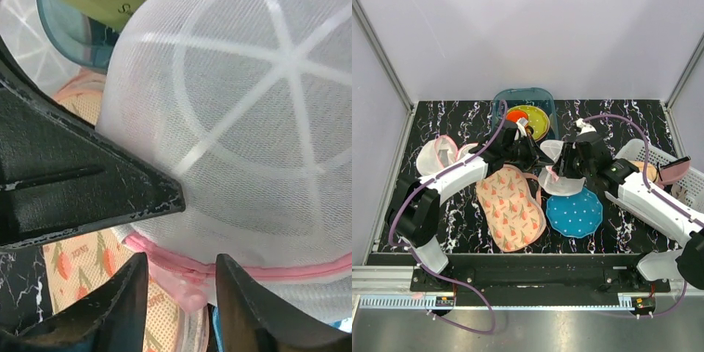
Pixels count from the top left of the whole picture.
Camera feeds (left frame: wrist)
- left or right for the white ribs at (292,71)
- right
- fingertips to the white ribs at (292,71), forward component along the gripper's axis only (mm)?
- 50 millimetres
